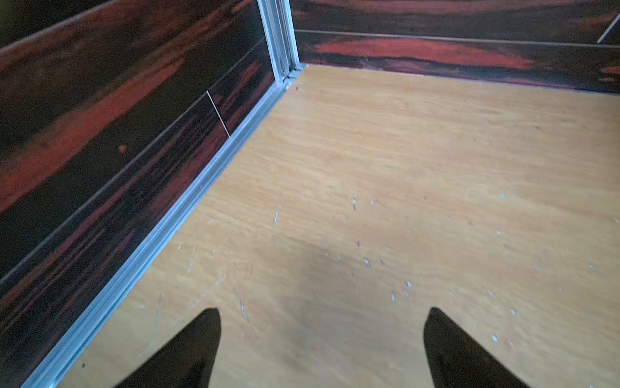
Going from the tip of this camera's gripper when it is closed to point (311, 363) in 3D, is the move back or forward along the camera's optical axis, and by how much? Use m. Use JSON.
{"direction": "forward", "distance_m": 0.067}

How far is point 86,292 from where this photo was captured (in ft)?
0.77

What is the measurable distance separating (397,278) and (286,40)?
427mm

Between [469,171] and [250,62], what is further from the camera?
[250,62]

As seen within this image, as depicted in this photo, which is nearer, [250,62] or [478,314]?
[478,314]

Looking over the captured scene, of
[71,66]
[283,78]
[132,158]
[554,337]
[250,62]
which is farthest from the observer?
[283,78]

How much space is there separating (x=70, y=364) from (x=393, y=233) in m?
0.31

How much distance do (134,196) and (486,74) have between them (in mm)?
530

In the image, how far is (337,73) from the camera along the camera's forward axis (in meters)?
0.40

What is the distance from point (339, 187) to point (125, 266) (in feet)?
0.88

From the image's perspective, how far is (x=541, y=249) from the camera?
0.614 feet

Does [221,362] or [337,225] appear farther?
[337,225]

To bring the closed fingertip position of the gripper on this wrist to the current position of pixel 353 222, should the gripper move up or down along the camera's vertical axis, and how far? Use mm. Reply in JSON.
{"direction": "up", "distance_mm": 23}

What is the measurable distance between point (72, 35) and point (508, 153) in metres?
0.45

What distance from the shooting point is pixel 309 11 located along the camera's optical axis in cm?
36.6

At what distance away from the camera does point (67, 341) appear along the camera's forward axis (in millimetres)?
206

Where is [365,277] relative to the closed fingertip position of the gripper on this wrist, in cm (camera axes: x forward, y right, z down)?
(9.7, 4.7, 1.9)

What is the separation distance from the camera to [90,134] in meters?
0.22

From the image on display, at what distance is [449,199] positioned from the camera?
0.738 ft

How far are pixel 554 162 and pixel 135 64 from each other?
1.544ft

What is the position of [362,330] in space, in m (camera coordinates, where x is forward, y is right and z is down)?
(0.170, 0.039, 0.100)

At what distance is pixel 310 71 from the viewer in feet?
1.36

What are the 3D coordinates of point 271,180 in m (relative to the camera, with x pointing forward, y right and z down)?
(0.271, -0.051, -0.015)

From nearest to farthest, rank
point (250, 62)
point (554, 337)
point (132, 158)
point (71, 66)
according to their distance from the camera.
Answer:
point (554, 337) → point (71, 66) → point (132, 158) → point (250, 62)

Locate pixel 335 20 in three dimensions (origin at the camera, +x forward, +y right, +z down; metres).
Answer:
(0.361, 0.038, -0.270)

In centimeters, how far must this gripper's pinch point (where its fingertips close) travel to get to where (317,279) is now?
10.4

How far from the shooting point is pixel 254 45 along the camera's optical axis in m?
0.39
